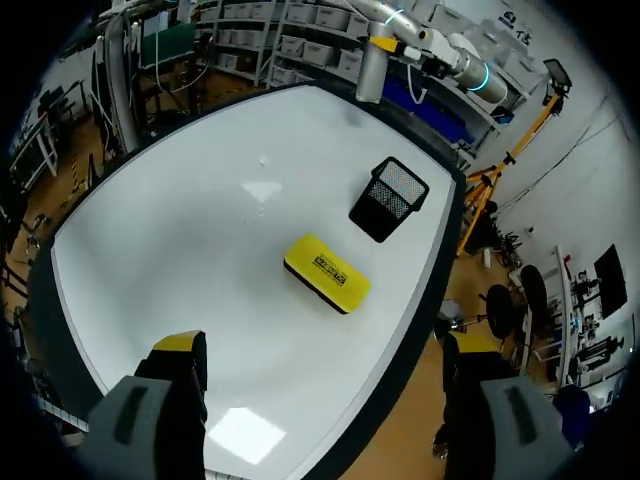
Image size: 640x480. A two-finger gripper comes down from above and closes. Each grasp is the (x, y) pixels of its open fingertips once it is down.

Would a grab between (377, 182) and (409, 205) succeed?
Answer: No

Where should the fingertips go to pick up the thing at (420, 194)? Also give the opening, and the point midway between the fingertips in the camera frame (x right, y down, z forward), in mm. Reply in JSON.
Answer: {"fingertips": [[369, 175], [416, 212]], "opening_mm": 90, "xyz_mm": [101, -76, 293]}

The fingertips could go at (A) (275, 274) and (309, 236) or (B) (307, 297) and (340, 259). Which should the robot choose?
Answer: B

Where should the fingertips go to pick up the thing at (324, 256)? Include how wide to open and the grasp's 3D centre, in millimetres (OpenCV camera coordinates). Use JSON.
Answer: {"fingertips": [[295, 293], [333, 247]], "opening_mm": 86, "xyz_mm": [-13, 32, 274]}

